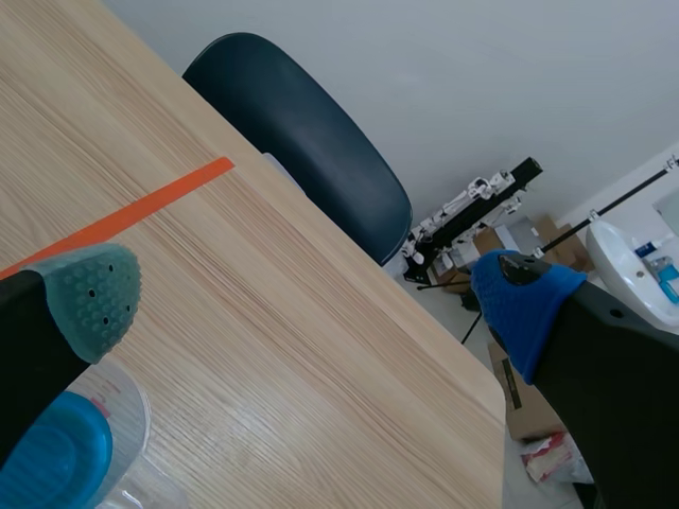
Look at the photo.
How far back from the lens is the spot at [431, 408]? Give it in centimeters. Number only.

53.7

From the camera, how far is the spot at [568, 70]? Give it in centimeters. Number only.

146.3

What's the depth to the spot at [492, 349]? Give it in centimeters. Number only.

226.0

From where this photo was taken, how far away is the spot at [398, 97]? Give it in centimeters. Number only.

143.7

